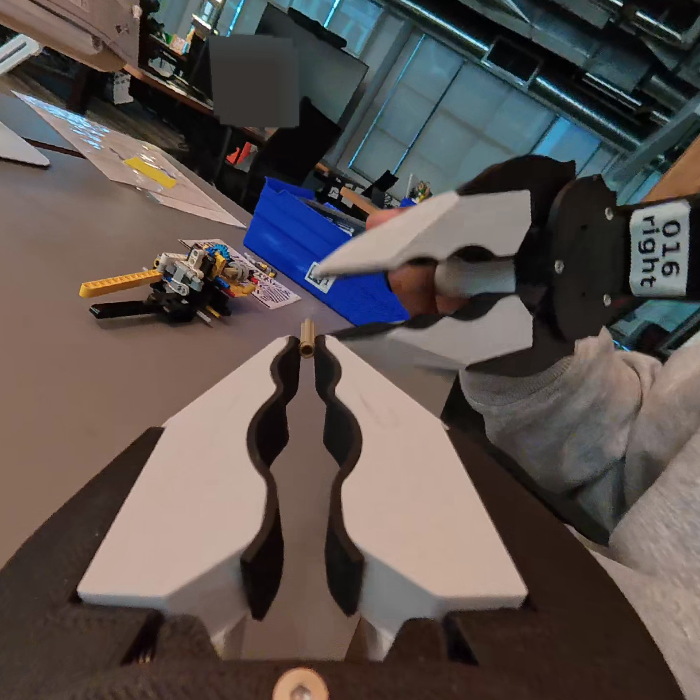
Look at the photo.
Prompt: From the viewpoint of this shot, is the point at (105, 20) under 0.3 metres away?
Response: No.

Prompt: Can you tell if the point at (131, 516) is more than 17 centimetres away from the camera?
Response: No.

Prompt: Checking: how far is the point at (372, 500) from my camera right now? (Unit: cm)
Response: Around 7.8 centimetres.

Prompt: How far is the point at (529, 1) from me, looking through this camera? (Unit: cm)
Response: Around 488.2 centimetres.

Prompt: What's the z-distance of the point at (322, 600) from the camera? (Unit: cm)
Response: Around 23.1 centimetres.

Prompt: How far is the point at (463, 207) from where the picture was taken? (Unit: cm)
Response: Around 18.6 centimetres.

